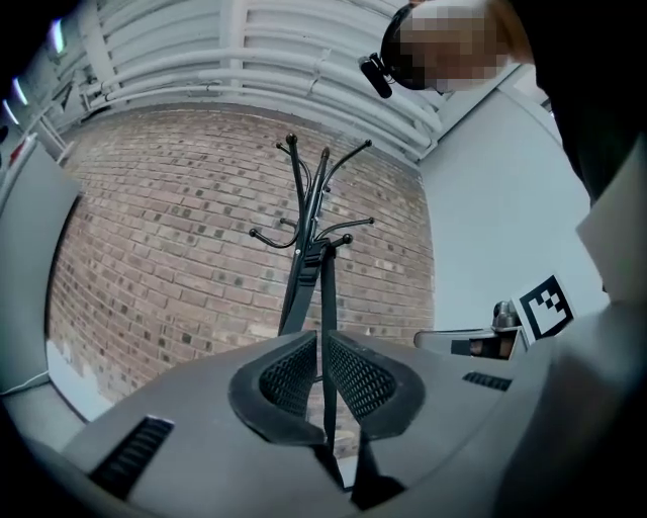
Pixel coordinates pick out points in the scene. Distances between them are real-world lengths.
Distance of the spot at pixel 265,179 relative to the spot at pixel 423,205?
about 1.174 m
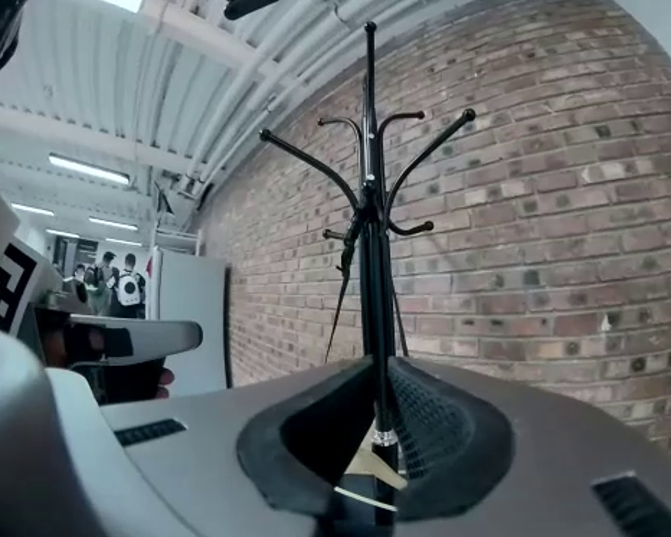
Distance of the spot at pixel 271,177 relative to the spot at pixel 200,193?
about 1.949 m
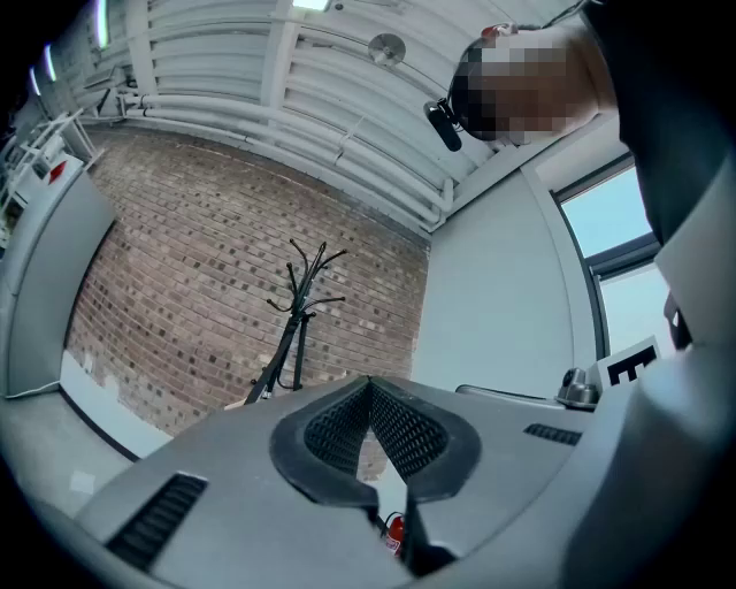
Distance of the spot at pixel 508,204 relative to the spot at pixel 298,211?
about 1.611 m
